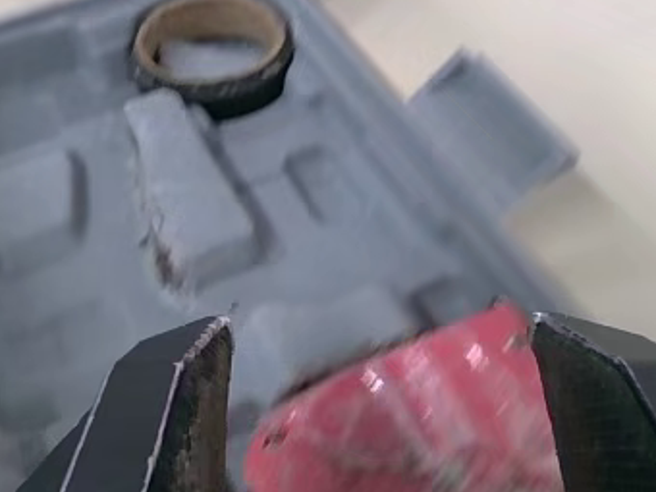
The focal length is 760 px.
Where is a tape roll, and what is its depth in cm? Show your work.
Position in the image: (213, 14)
Endpoints: (141, 20), (284, 76)
Apparent size = sqrt((284 - 141)**2 + (76 - 20)**2) = 154 px
True size ~ 4.2 cm
Depth = focal length * true size / apparent size = 760 * 4.2 / 154 = 20.7 cm
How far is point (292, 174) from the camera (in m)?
0.185
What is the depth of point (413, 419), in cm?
12.2
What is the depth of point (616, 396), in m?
0.075
